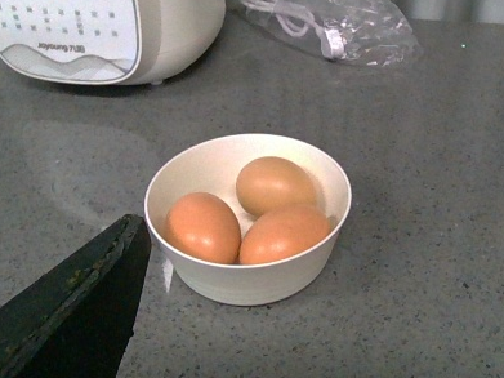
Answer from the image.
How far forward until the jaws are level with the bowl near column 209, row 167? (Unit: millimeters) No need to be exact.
204

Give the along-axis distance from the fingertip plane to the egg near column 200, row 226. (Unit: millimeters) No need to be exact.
139

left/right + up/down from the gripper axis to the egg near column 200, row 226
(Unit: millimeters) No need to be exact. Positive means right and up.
[-67, -125]

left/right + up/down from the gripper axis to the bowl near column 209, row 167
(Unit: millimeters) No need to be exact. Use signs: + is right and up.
[-74, -132]

